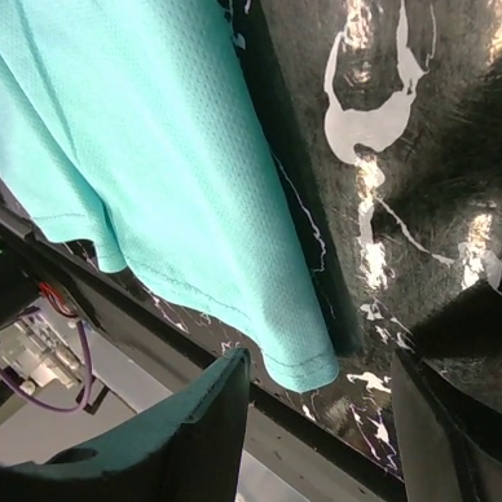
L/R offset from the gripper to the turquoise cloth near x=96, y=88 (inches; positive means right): -2.7
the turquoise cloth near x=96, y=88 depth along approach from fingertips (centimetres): 6.4
